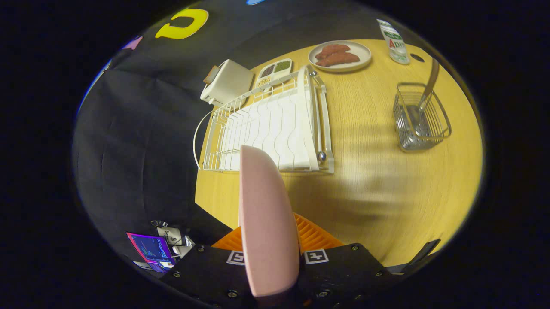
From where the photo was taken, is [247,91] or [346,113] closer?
[346,113]

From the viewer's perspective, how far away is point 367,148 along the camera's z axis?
0.224 metres

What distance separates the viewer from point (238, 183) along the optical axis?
417 mm

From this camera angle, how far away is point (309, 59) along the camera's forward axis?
312 mm

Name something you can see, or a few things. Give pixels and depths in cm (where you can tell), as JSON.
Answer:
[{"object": "small silver wire basket", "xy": [419, 118]}, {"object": "green-and-white carton", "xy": [393, 41]}, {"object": "metal spoon", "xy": [429, 86]}, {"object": "white compartment tray", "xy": [275, 71], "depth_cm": 42.1}, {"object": "white wire dish rack", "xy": [266, 129]}, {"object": "pale pink plate", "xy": [267, 223]}]

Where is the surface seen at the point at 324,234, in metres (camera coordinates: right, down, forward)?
(0.035, 0.066, 0.090)

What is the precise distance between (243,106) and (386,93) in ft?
1.519

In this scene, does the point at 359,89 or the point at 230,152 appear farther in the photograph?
the point at 230,152

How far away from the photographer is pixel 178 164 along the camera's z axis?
2.642 feet

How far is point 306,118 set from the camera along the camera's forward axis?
17.7cm

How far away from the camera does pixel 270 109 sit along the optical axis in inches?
15.34

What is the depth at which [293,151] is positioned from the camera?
1.012 ft

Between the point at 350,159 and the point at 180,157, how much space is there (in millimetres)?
1004

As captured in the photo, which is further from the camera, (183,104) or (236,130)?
(183,104)

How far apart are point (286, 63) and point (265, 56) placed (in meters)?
0.216

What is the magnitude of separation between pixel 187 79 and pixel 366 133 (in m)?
1.007

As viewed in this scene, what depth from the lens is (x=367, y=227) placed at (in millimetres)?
184

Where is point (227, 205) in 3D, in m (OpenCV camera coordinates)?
(-0.176, 0.175, 0.430)
